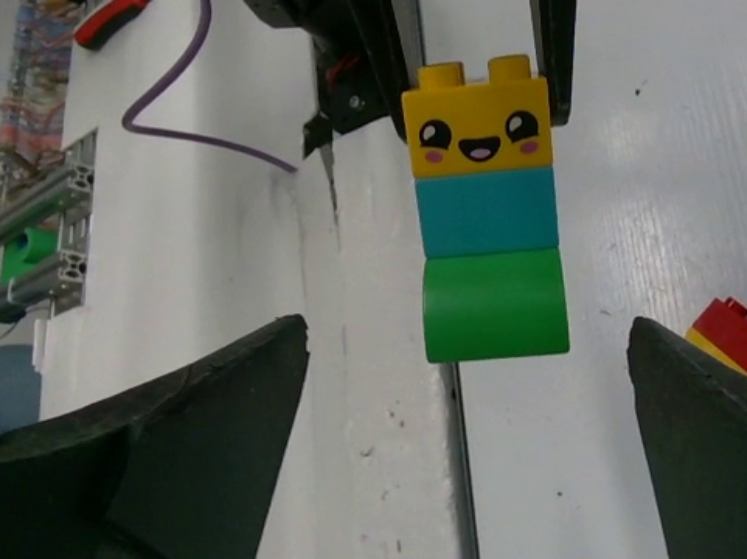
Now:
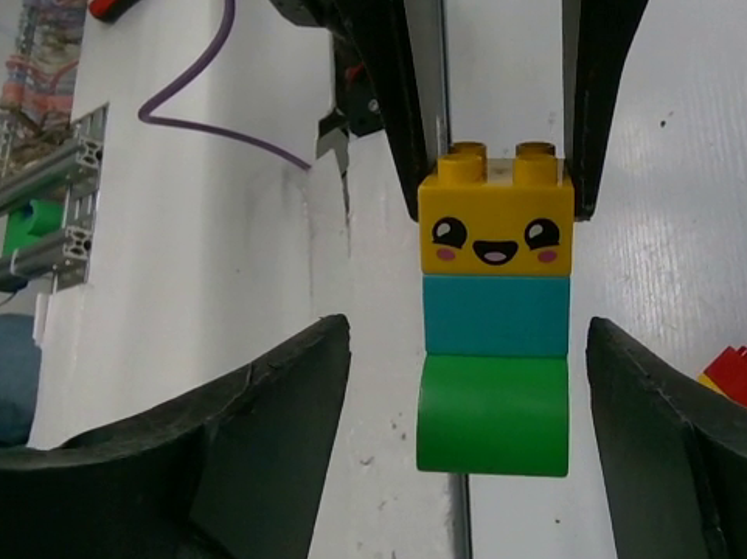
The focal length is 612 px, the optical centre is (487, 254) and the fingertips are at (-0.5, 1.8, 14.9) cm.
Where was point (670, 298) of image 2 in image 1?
[656, 261]
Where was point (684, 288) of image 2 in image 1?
[669, 249]
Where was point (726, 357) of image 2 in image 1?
[713, 310]
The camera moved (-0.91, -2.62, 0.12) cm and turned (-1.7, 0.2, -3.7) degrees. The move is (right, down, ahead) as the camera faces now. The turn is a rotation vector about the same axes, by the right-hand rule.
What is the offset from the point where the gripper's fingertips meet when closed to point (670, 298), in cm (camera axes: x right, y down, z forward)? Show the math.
In image 1: (656, 261)
Lens distortion: small
With the camera's turn undone = (656, 261) rotated by (1.7, -0.2, 3.7) degrees = (653, 254)
Parallax in y = 254 − 298 = -44 px
Pixels from centre = 254 − 254 = 0 px
Depth = (focal length × move down − pixels from centre × move ahead) / parallax = (612 × (-2.62) − 0 × 0.12) / (-44) = (-1603.44 − 0) / (-44) = -1603.44 / (-44) = 36.4 cm
Right of the camera = (x − centre x) × depth / focal length = (670 − 487) × 36.4 / 612 = 10.9 cm
Down from the camera = (y − centre y) × depth / focal length = (298 − 254) × 36.4 / 612 = 2.6 cm
Offset = (right, down, depth) − fingertips = (10.9, 2.6, 36.4) − (-0.5, 1.8, 14.9) = (11.4, 0.8, 21.5) cm
Would the fingertips close on that exact spot? no
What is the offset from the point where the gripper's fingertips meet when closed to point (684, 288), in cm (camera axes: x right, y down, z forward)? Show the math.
In image 1: (669, 249)
Lens distortion: small
With the camera's turn undone = (669, 249) rotated by (1.7, -0.2, 3.7) degrees = (667, 243)
Parallax in y = 243 − 288 = -45 px
Pixels from centre = 243 − 254 = -11 px
Depth = (focal length × move down − pixels from centre × move ahead) / parallax = (612 × (-2.62) − (-11) × 0.12) / (-45) = (-1603.44 − (-1.32)) / (-45) = -1602.12 / (-45) = 35.6 cm
Right of the camera = (x − centre x) × depth / focal length = (684 − 487) × 35.6 / 612 = 11.5 cm
Down from the camera = (y − centre y) × depth / focal length = (288 − 254) × 35.6 / 612 = 2.0 cm
Offset = (right, down, depth) − fingertips = (11.5, 2.0, 35.6) − (-0.5, 1.8, 14.9) = (12.0, 0.2, 20.7) cm
Would the fingertips close on that exact spot? no
